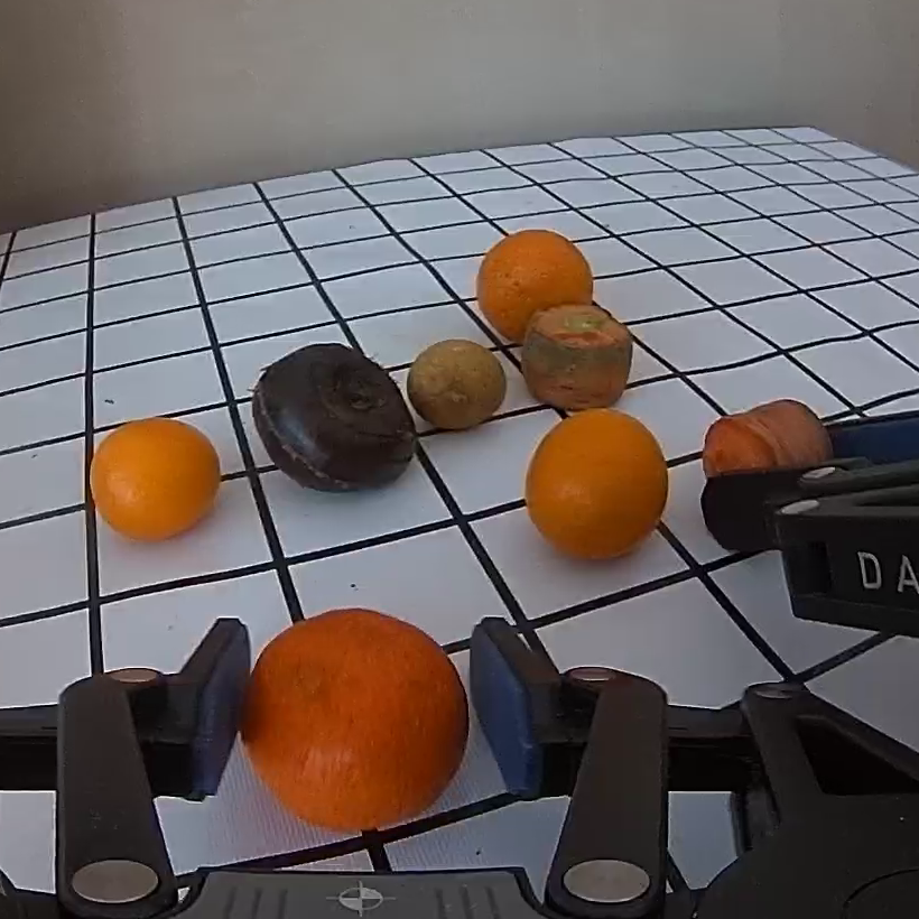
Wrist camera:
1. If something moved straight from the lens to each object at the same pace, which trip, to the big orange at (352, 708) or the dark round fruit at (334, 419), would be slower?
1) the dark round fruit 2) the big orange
1)
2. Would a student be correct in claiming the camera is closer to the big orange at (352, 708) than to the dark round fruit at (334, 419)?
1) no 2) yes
2)
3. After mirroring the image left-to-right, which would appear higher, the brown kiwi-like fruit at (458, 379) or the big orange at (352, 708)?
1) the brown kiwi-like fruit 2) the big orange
1)
